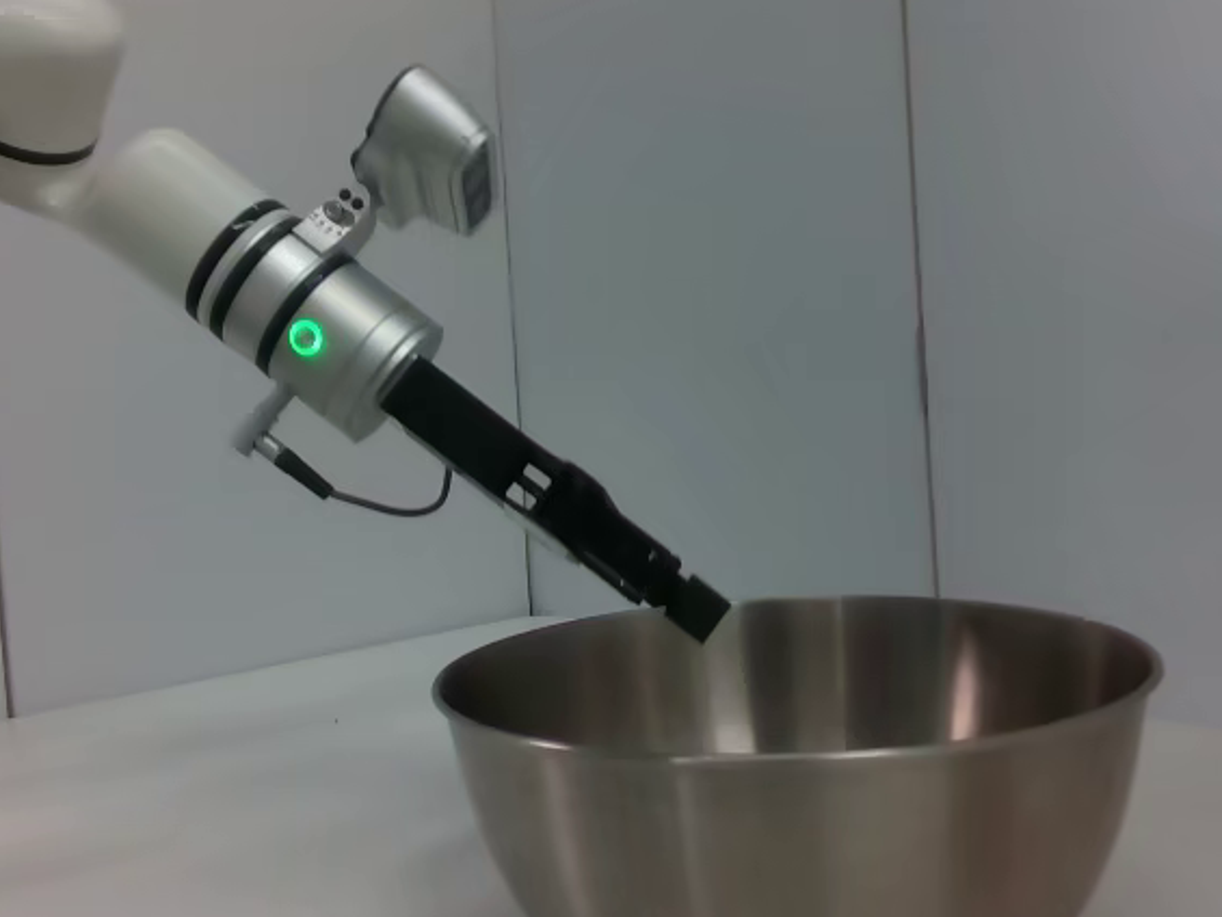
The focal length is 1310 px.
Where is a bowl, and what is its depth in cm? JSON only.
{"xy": [848, 781], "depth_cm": 30.0}
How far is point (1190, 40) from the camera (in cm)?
58.6
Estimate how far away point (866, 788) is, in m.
0.30
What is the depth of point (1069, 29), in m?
0.63
